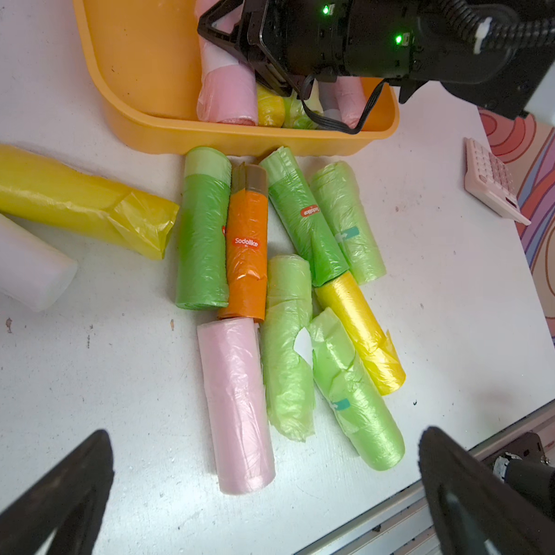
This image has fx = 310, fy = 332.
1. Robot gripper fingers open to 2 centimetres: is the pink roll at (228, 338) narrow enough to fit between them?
Nope.
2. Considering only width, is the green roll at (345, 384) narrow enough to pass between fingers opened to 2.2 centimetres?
Nope.
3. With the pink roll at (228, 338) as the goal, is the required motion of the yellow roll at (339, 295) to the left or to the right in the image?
Left.
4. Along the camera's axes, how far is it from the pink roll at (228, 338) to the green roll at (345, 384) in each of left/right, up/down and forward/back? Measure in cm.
11.0 centimetres to the right, 5.0 centimetres down, 4.0 centimetres forward.
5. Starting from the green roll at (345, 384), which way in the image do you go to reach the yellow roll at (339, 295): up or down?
Up.
